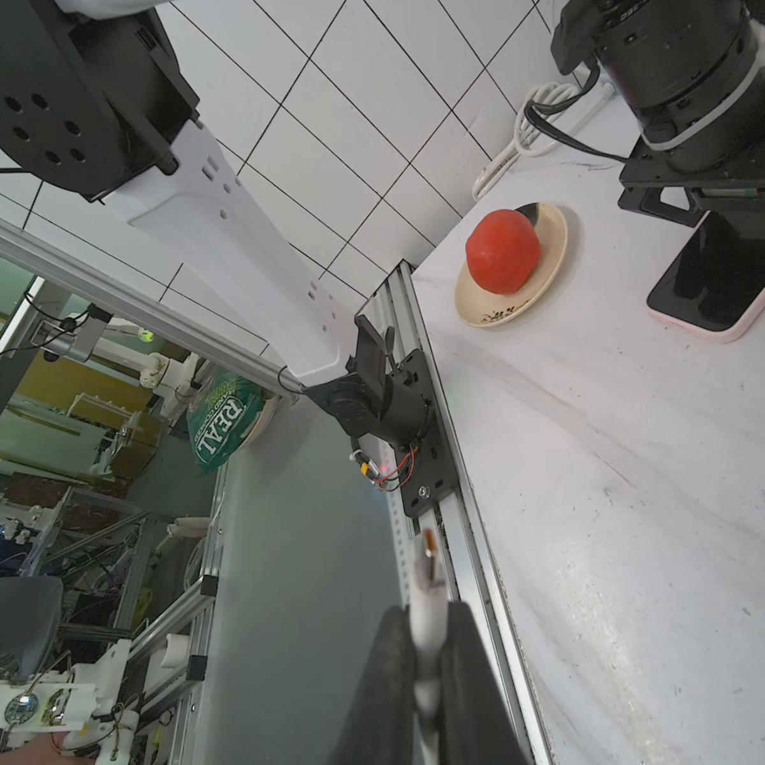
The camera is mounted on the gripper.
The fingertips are 22.9cm off the work surface.
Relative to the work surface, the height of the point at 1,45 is 38.5cm.
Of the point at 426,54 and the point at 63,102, the point at 426,54 is lower.
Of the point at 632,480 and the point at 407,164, the point at 407,164 is higher.
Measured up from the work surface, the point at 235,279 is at 25.5cm.
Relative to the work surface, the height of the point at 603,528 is 0.0cm.
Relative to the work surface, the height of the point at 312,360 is 17.2cm.
